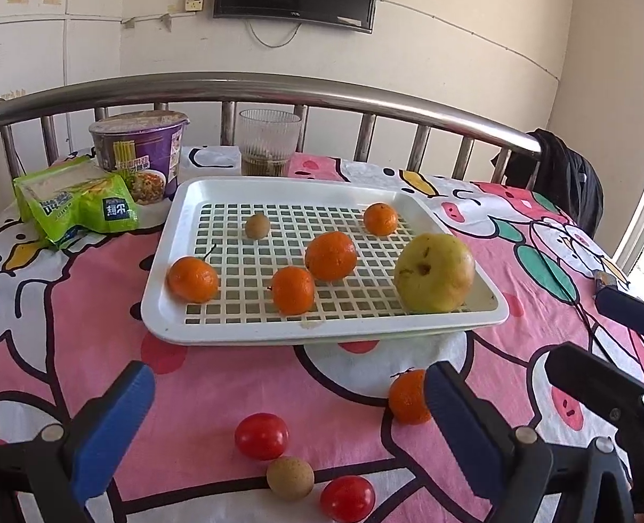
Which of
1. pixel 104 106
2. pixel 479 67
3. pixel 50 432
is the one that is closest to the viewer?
pixel 50 432

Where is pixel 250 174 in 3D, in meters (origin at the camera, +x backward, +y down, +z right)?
(-0.436, -0.122, -0.097)

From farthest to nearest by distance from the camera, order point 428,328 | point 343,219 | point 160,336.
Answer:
point 343,219, point 428,328, point 160,336

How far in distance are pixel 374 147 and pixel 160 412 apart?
1.771m

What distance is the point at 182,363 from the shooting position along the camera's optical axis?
21.1 centimetres

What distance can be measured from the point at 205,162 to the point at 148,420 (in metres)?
0.444

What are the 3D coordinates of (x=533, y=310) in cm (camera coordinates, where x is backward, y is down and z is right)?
(-34.3, 5.8, 26.4)

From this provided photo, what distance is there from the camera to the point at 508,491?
1.97 inches

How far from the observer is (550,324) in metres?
0.327

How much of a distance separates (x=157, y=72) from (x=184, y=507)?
5.798ft

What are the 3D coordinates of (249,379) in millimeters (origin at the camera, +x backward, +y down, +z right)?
(-214, 83, -50)

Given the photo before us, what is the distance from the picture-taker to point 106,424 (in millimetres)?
65

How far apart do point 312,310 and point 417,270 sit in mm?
91

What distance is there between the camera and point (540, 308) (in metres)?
0.348

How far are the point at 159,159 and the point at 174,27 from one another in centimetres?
140.8

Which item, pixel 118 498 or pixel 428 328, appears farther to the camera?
pixel 428 328

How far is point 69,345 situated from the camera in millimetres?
190

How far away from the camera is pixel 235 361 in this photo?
0.732 feet

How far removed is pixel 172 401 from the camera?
185 millimetres

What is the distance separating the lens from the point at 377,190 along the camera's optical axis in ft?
1.444

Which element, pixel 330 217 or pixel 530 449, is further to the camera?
pixel 330 217

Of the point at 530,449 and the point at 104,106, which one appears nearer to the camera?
the point at 530,449

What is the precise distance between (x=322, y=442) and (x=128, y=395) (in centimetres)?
14.2
